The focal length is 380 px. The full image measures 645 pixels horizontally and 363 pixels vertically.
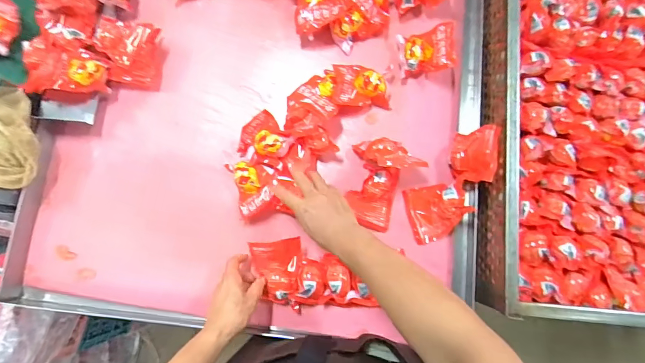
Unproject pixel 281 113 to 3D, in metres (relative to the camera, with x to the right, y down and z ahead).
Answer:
(-0.078, -0.130, 0.730)

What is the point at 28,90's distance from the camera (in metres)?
0.676

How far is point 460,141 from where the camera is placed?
2.191 feet

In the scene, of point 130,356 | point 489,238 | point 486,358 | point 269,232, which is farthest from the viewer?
point 130,356

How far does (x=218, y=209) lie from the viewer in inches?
28.35

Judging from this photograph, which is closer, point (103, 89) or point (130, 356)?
point (103, 89)

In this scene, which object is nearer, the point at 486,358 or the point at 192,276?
the point at 486,358

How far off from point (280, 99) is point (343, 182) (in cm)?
20.5

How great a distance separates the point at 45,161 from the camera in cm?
73.2

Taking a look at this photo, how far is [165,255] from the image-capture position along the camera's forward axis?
0.719 metres

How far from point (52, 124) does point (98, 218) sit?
0.203m

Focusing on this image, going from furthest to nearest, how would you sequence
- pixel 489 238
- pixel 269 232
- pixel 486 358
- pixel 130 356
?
1. pixel 130 356
2. pixel 269 232
3. pixel 489 238
4. pixel 486 358

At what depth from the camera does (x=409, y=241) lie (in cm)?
67.1

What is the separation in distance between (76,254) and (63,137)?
22.6 centimetres

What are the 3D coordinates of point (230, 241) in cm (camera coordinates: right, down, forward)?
(-16.9, 11.1, 70.3)

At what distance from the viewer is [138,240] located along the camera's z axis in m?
0.725

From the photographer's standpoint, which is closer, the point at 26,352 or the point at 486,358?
the point at 486,358

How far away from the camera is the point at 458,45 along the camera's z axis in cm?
71.9

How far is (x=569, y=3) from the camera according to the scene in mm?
685

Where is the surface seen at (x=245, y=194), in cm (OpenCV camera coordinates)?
(-13.7, 2.3, 67.5)

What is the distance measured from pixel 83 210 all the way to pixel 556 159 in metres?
0.873

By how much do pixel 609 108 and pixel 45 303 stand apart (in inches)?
42.71

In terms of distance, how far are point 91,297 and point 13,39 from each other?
484 mm
